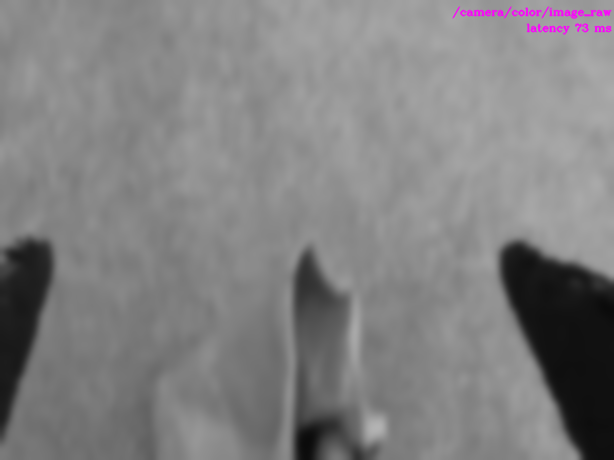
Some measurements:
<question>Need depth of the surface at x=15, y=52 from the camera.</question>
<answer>Roughly 7.9 in</answer>
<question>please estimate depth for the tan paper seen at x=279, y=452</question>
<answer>Roughly 5.4 in</answer>
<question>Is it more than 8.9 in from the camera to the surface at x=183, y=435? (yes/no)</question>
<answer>No</answer>
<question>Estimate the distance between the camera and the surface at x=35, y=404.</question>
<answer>Roughly 6.5 in</answer>
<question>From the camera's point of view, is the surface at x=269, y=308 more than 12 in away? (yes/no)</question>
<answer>No</answer>
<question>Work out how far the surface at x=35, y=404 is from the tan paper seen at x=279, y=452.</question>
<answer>Roughly 3.4 in</answer>
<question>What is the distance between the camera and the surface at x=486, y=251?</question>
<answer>Roughly 10.2 in</answer>
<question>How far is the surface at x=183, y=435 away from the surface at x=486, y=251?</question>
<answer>Roughly 6.2 in</answer>
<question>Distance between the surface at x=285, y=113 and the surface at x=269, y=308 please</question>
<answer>Roughly 4.3 in</answer>
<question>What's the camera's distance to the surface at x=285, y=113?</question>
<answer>Roughly 9.4 in</answer>
